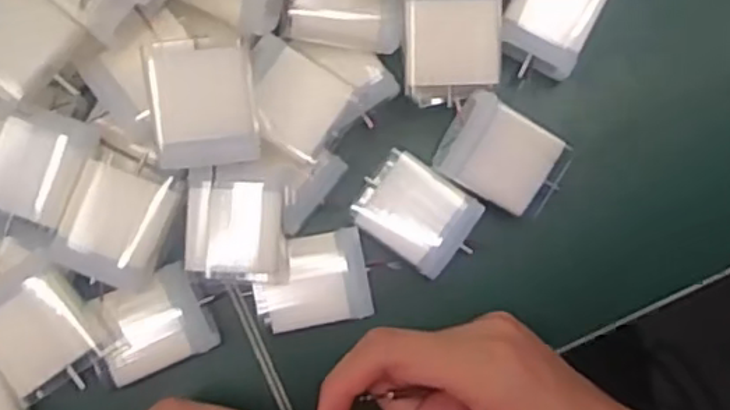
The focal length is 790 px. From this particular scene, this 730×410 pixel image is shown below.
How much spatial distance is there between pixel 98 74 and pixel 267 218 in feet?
0.308

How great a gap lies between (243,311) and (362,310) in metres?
0.057

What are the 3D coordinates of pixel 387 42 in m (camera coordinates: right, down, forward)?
(0.010, -0.072, 0.352)

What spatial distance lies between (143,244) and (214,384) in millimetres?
86

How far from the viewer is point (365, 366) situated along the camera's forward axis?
1.001ft

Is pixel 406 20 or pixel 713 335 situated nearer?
pixel 406 20

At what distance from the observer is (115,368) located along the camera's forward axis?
35.4cm

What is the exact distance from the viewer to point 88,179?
1.138 ft

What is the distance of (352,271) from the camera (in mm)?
357

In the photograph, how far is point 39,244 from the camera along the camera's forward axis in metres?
0.347

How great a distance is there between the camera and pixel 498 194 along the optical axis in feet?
1.172

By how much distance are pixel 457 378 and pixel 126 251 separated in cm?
15.0

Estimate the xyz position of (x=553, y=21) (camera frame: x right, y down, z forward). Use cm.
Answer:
(8.8, -8.5, 36.4)

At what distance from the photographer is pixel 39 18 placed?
0.324 metres

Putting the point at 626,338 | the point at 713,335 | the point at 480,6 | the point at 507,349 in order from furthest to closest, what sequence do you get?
1. the point at 713,335
2. the point at 626,338
3. the point at 480,6
4. the point at 507,349

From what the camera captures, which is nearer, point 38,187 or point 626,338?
point 38,187

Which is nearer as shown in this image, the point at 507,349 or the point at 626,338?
the point at 507,349

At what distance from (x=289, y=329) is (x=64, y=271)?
0.100 meters

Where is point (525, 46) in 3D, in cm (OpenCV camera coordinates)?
(7.5, -7.4, 36.7)

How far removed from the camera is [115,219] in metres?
0.346

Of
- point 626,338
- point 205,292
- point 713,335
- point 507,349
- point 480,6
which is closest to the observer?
point 507,349

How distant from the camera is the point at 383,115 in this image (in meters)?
0.375

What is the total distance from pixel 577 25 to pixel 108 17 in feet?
0.672
